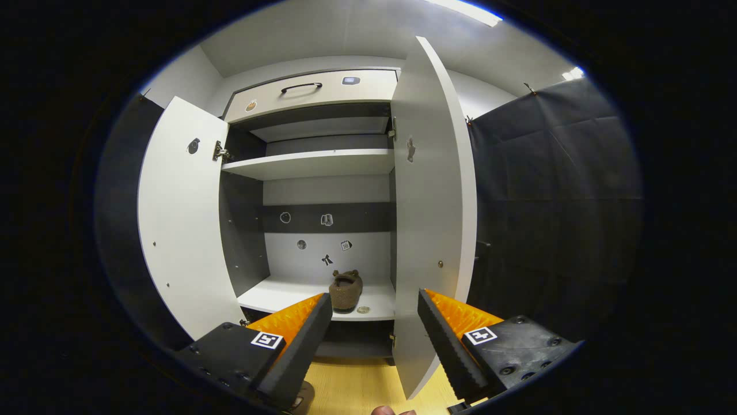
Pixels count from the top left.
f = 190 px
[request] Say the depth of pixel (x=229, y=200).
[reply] ~43.6 cm
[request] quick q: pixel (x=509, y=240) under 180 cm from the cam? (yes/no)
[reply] Yes
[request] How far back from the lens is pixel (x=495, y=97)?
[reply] ~115.9 cm
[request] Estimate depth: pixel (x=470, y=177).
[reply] ~13.4 cm
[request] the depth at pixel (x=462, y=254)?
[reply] ~13.6 cm
